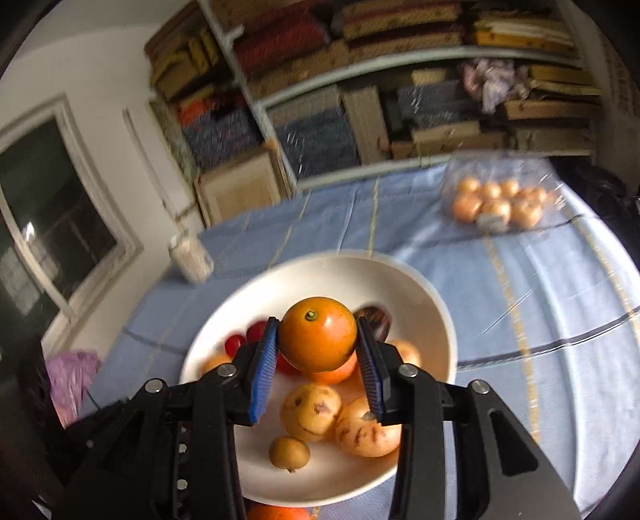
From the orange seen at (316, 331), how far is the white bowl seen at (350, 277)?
~0.168 m.
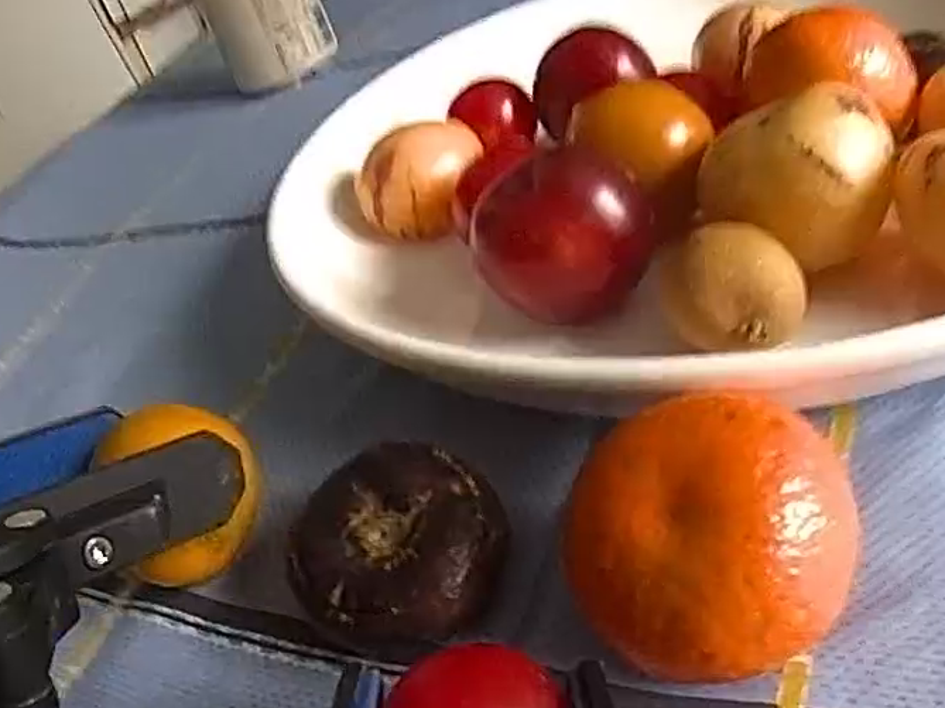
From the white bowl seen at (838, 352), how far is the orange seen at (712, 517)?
~0.037 m.
